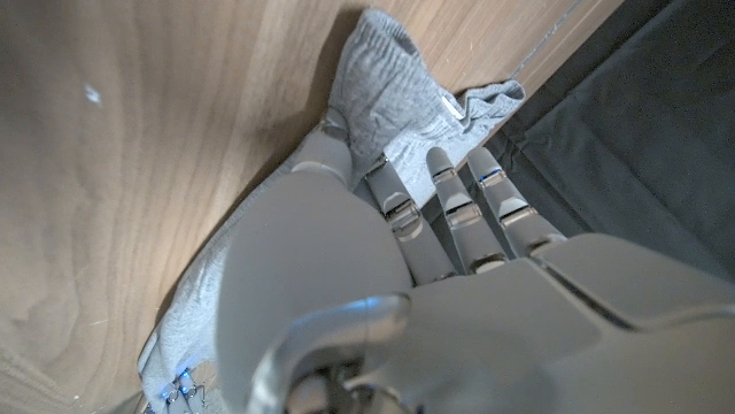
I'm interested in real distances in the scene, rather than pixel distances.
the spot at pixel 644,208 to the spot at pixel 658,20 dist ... 29.4 cm
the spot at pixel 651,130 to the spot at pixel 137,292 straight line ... 73.6 cm
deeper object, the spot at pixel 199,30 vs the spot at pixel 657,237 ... the spot at pixel 657,237
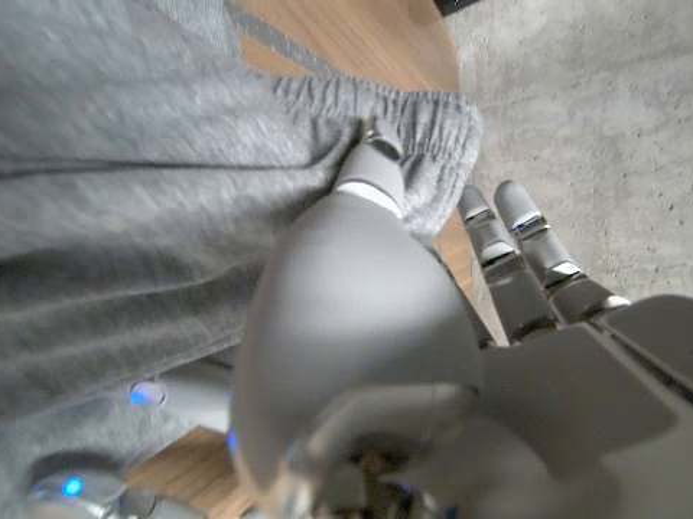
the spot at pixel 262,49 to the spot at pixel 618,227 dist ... 69.7 cm
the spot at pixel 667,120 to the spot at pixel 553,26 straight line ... 27.3 cm
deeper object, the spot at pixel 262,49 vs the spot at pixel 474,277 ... the spot at pixel 474,277
